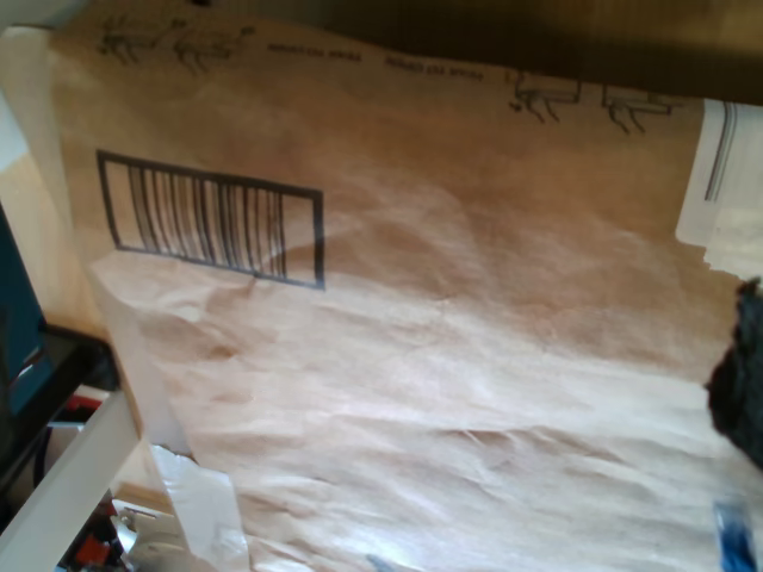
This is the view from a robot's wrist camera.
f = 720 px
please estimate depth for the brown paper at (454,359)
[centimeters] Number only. 24.8
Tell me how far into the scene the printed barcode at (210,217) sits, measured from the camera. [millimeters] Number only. 227
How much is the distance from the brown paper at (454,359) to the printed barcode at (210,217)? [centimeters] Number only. 9.4
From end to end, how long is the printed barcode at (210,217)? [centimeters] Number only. 7.6
